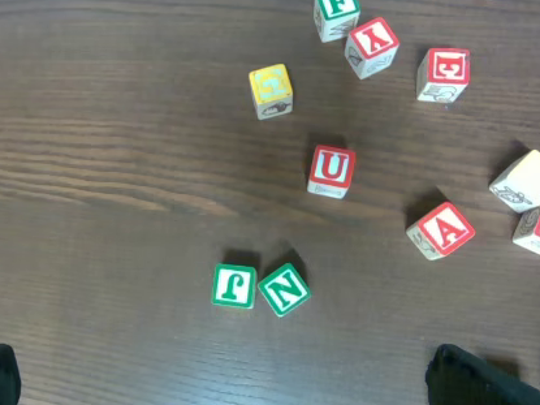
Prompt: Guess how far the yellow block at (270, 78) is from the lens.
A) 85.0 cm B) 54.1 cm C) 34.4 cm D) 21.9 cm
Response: C) 34.4 cm

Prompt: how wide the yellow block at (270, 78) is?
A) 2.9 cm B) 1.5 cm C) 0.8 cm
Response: A) 2.9 cm

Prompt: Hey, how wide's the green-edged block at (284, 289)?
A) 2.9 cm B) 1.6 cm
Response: A) 2.9 cm

